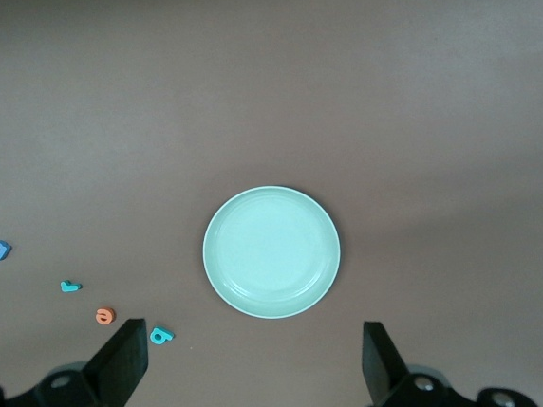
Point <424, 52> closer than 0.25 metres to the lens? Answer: Nope
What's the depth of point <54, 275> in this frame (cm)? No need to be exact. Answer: ~58 centimetres
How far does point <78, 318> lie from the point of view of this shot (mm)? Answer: ~587 millimetres
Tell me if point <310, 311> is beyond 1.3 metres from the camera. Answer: Nope
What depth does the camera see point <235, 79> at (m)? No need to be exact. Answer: ~0.51 metres
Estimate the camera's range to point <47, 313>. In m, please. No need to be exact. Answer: ~0.59 metres
